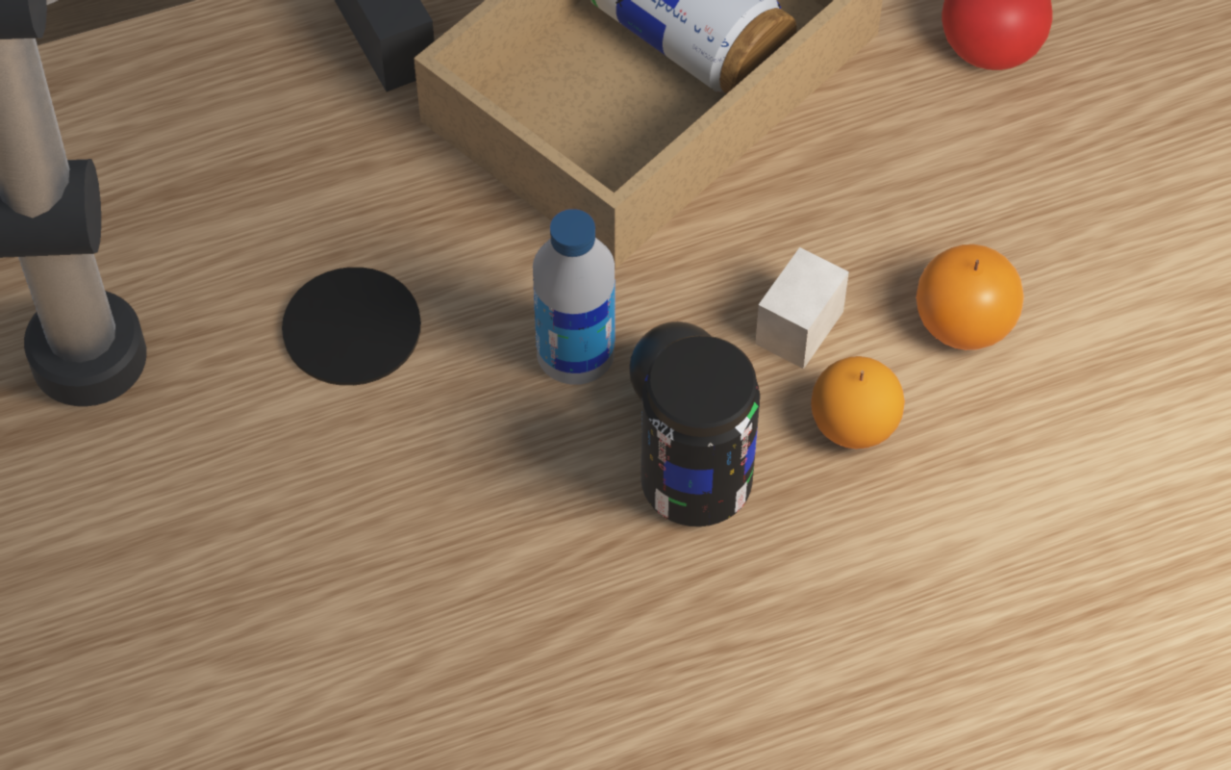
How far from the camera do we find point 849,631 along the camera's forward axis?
5.657 ft

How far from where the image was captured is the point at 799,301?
71.01 inches

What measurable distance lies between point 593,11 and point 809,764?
0.646m

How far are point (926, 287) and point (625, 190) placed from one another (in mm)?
223

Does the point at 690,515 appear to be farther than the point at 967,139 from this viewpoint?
No

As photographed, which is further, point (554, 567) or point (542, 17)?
point (542, 17)

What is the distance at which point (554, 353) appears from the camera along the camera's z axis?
180.0 centimetres

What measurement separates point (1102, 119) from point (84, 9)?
1495 mm

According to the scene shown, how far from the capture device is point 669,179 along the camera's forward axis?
73.18 inches

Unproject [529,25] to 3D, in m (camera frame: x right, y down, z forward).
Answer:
(-0.066, -0.274, 1.971)

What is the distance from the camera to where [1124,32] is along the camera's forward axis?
1.997 metres

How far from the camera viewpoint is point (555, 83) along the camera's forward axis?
196.7 centimetres

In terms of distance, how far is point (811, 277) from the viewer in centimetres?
181.4

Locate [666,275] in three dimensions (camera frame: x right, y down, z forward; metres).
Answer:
(0.037, -0.079, 1.877)

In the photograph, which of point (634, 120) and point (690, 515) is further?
point (634, 120)

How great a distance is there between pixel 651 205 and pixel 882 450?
246 mm

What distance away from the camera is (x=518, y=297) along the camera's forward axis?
1.867 m
